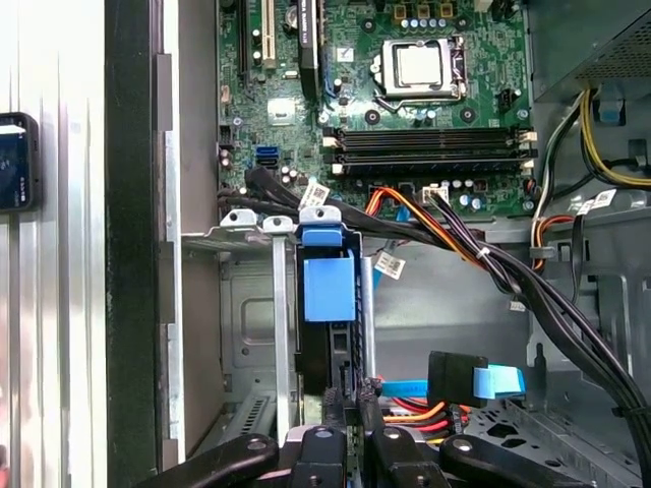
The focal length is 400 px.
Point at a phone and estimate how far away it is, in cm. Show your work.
Position in the image: (18, 129)
Edges: (20, 113), (20, 210)
Apparent size = 210 - 113 = 97 px
Actual size ≈ 7.8 cm
Distance from the camera = focal length * actual size / apparent size = 400 * 7.8 / 97 = 32.2 cm
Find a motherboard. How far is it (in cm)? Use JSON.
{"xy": [356, 97], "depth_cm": 31.6}
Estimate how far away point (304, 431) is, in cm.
12.1
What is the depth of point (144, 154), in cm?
15.2
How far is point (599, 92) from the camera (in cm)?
31.1
